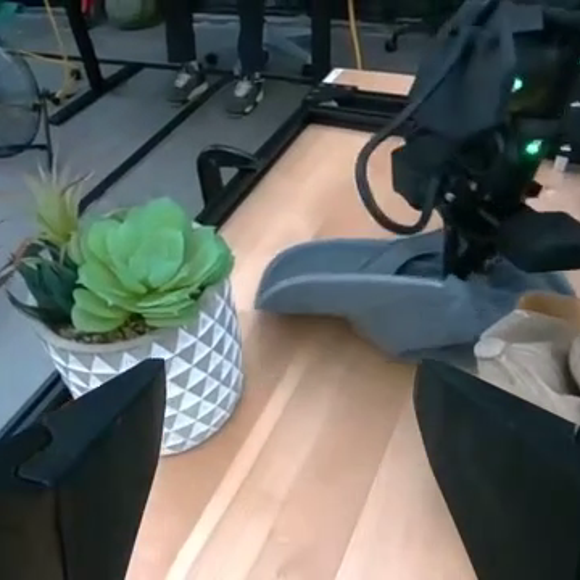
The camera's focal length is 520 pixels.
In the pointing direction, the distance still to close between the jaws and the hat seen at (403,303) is 9.5 in.
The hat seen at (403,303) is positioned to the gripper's right.
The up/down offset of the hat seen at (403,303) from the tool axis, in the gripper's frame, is 2.9 in down.
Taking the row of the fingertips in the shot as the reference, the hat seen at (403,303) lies above it.
